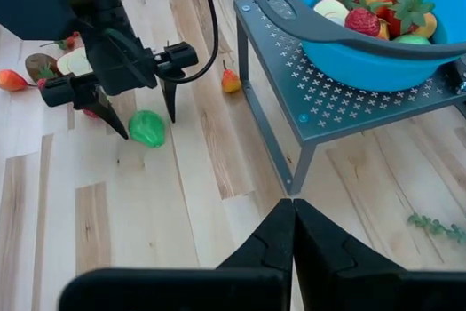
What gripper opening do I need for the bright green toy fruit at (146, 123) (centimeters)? To grasp the bright green toy fruit at (146, 123), the gripper must open about 5 cm.
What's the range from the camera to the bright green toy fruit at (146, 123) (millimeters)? The z-distance from the camera to the bright green toy fruit at (146, 123) is 394 mm.
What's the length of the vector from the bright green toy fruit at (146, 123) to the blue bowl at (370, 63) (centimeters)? The direct distance between the bright green toy fruit at (146, 123) and the blue bowl at (370, 63) works out to 30 cm.
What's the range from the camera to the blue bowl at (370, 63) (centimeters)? Measured from the camera, the blue bowl at (370, 63) is 22 cm away.
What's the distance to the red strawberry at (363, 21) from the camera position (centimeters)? From the lens, the red strawberry at (363, 21) is about 25 cm away.
